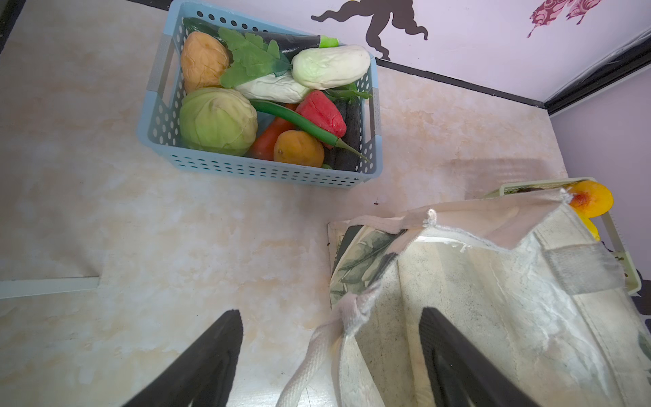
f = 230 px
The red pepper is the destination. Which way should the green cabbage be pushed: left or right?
right
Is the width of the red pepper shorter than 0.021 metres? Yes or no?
no
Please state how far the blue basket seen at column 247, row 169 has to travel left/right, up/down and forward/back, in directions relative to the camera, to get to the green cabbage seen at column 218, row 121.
left: 0.021 metres, up: 0.049 metres, back: 0.036 metres
